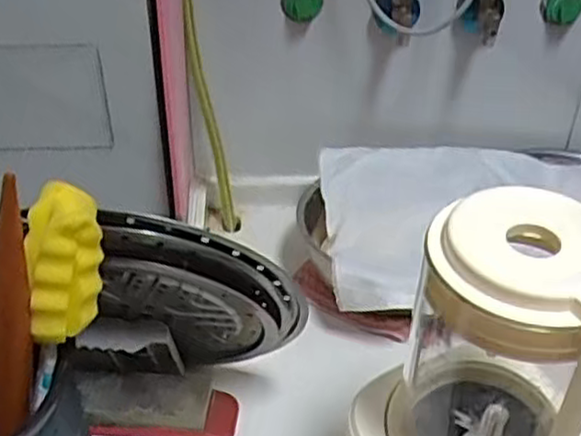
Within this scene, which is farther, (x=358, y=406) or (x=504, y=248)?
(x=358, y=406)

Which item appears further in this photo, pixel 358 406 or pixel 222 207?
pixel 222 207

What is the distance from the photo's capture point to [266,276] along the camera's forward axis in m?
0.58

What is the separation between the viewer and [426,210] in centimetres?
88.6

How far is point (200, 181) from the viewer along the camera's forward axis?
92.5cm

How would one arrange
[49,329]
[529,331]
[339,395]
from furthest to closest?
[339,395], [49,329], [529,331]

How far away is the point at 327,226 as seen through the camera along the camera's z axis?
87.3 cm

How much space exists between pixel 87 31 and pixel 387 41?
37.9cm

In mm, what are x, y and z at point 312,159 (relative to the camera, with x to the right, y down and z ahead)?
(36, -97, 1197)

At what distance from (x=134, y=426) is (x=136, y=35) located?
35.3 cm

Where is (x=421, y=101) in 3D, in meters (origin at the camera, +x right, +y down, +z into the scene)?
(0.179, -0.159, 0.978)

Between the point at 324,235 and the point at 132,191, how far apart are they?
28.7 cm

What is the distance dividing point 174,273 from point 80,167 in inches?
5.66

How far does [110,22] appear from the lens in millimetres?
570

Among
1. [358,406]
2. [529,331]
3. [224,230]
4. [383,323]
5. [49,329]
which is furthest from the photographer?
[224,230]

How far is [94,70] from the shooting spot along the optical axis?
593mm

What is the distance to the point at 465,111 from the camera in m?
1.01

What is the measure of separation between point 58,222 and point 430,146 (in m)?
0.56

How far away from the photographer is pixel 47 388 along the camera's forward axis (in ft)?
1.69

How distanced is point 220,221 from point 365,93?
26.3cm

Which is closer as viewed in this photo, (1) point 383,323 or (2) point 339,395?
(2) point 339,395

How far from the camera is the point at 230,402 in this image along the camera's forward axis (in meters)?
0.72

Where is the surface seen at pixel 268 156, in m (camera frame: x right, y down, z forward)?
(-0.037, -0.104, 1.235)
